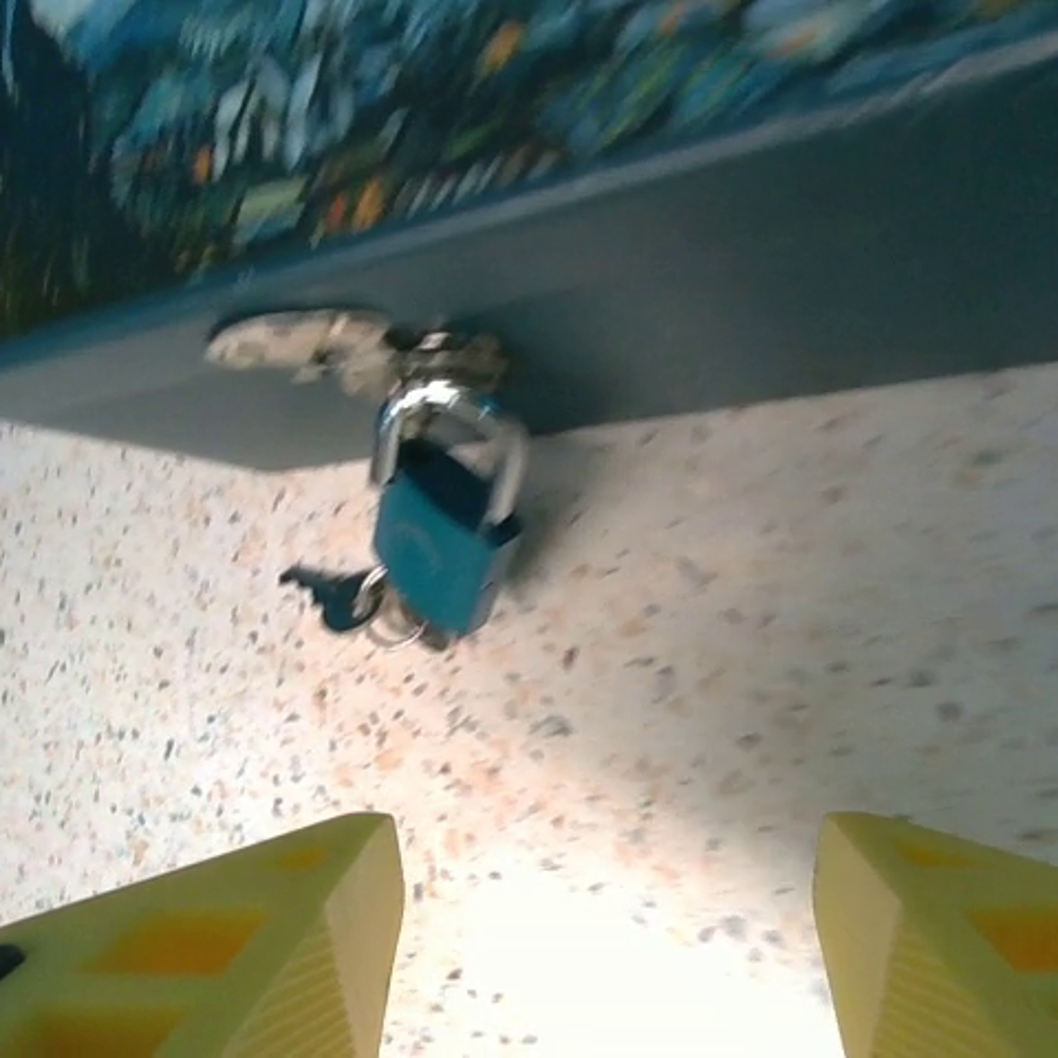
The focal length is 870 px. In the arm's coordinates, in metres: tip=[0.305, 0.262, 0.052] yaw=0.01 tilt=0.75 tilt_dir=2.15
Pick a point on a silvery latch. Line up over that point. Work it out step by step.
Silvery latch: pixel (305, 340)
Spot straight below the gripper: (733, 804)
Gap right in the picture ~ -0.021 m
Gap up in the picture ~ 0.054 m
Picture right, in the arm's axes = (cos(yaw), sin(yaw)) = (cos(0.01), sin(0.01)) = (1.000, 0.010)
Picture up, in the arm's axes = (-sin(yaw), cos(yaw)) = (-0.010, 1.000)
Move = gap right * picture right + gap up * picture up = -0.021 * (1.000, 0.010) + 0.054 * (-0.010, 1.000) = (-0.022, 0.054) m
New position = tip + move = (0.305, 0.262) + (-0.022, 0.054) = (0.283, 0.316) m
Distance to move = sqrt((-0.022)**2 + 0.054**2) = 0.058 m
Lined up already (within 0.02 m)? 0.058 >= 0.02, so no
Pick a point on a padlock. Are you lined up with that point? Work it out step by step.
Padlock: pixel (437, 552)
Spot straight below the gripper: (733, 804)
Gap right in the picture ~ -0.038 m
Gap up in the picture ~ 0.038 m
Picture right, in the arm's axes = (cos(yaw), sin(yaw)) = (cos(0.01), sin(0.01)) = (1.000, 0.010)
Picture up, in the arm's axes = (-sin(yaw), cos(yaw)) = (-0.010, 1.000)
Move = gap right * picture right + gap up * picture up = -0.038 * (1.000, 0.010) + 0.038 * (-0.010, 1.000) = (-0.038, 0.038) m
New position = tip + move = (0.305, 0.262) + (-0.038, 0.038) = (0.267, 0.300) m
Distance to move = sqrt((-0.038)**2 + 0.038**2) = 0.054 m
Lined up (within 0.02 m)? 0.054 >= 0.02, so no
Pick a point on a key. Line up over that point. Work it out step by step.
Key: pixel (331, 589)
Spot straight below the gripper: (733, 804)
Gap right in the picture ~ -0.079 m
Gap up in the picture ~ 0.037 m
Picture right, in the arm's axes = (cos(yaw), sin(yaw)) = (cos(0.01), sin(0.01)) = (1.000, 0.010)
Picture up, in the arm's axes = (-sin(yaw), cos(yaw)) = (-0.010, 1.000)
Move = gap right * picture right + gap up * picture up = -0.079 * (1.000, 0.010) + 0.037 * (-0.010, 1.000) = (-0.079, 0.036) m
New position = tip + move = (0.305, 0.262) + (-0.079, 0.036) = (0.226, 0.298) m
Distance to move = sqrt((-0.079)**2 + 0.036**2) = 0.087 m
Lined up already (within 0.02 m)? 0.087 >= 0.02, so no
